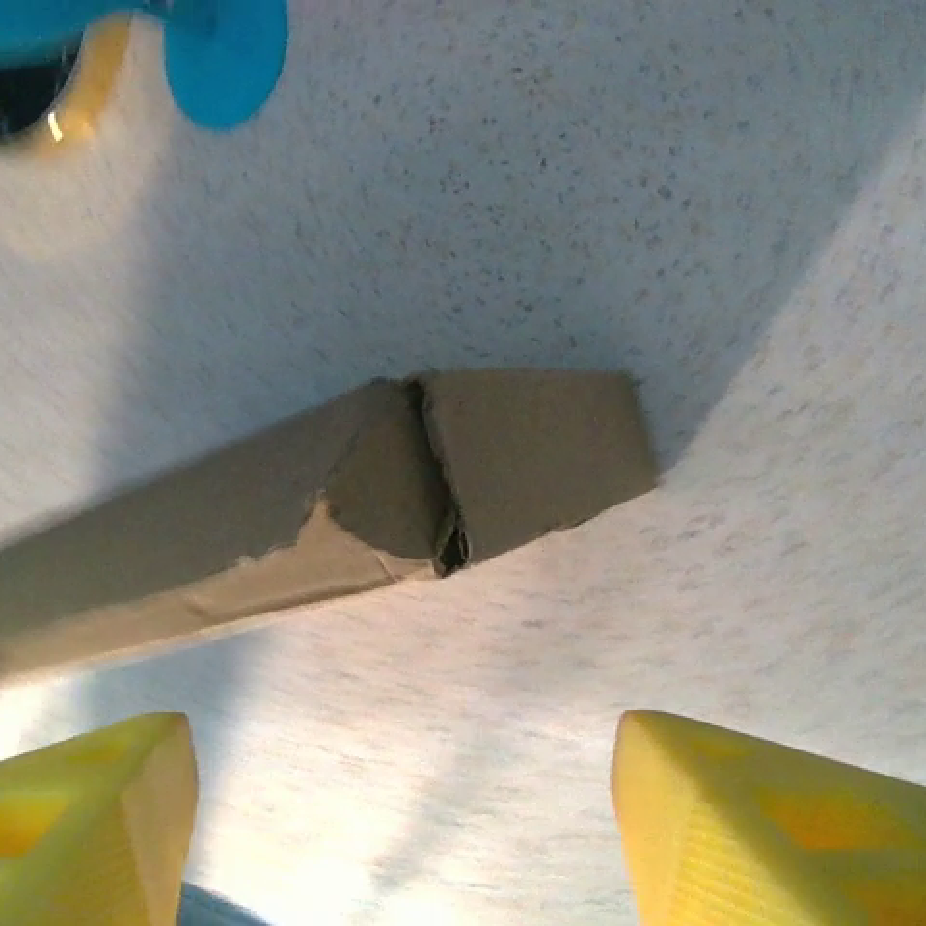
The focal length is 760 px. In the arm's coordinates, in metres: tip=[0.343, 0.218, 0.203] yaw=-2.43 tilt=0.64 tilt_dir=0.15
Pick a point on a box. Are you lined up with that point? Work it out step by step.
Box: pixel (417, 477)
Spot straight below the gripper: (705, 508)
Gap right in the image: about -0.026 m
Gap up in the image: about 0.026 m
Image right, in the arm's axes = (cos(yaw), sin(yaw)) = (cos(-2.43), sin(-2.43)) = (-0.757, -0.653)
Image up, in the arm's axes = (-sin(yaw), cos(yaw)) = (0.653, -0.757)
Move = gap right * image right + gap up * image up = -0.026 * (-0.757, -0.653) + 0.026 * (0.653, -0.757) = (0.037, -0.003) m
Target = tip + move = (0.343, 0.218) + (0.037, -0.003) = (0.380, 0.215) m
Length of the move = sqrt(0.037^2 + (-0.003)^2) = 0.037 m
Lined up (within 0.02 m)? 0.037 >= 0.02, so no
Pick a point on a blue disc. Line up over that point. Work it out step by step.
Blue disc: pixel (224, 47)
Spot straight below the gripper: (705, 508)
Gap right in the image: about -0.203 m
Gap up in the image: about 0.188 m
Image right, in the arm's axes = (cos(yaw), sin(yaw)) = (cos(-2.43), sin(-2.43)) = (-0.757, -0.653)
Image up, in the arm's axes = (-sin(yaw), cos(yaw)) = (0.653, -0.757)
Move = gap right * image right + gap up * image up = -0.203 * (-0.757, -0.653) + 0.188 * (0.653, -0.757) = (0.276, -0.010) m
Target = tip + move = (0.343, 0.218) + (0.276, -0.010) = (0.619, 0.208) m
Length of the move = sqrt(0.276^2 + (-0.010)^2) = 0.276 m
Lined up before moving (within 0.02 m)? 0.276 >= 0.02, so no
